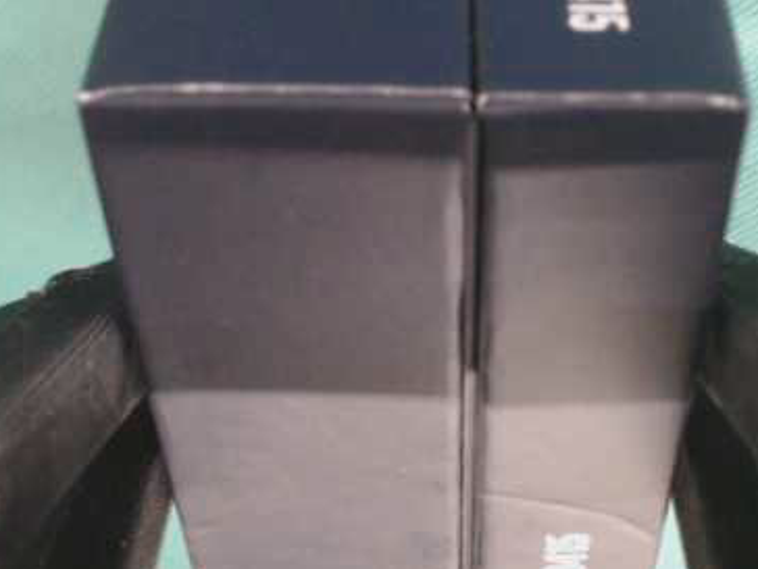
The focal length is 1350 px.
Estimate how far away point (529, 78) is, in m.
0.102
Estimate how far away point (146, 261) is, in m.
0.108
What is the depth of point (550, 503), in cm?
13.2
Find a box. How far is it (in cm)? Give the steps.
Location: (409, 178)
Edges: (96, 179), (734, 179)
Span in the image = 734 − 96 = 638 px
True span ≈ 4.8 cm
Distance from the camera = focal length × true span ÷ span in the image = 1350 × 4.8 ÷ 638 = 10.2 cm
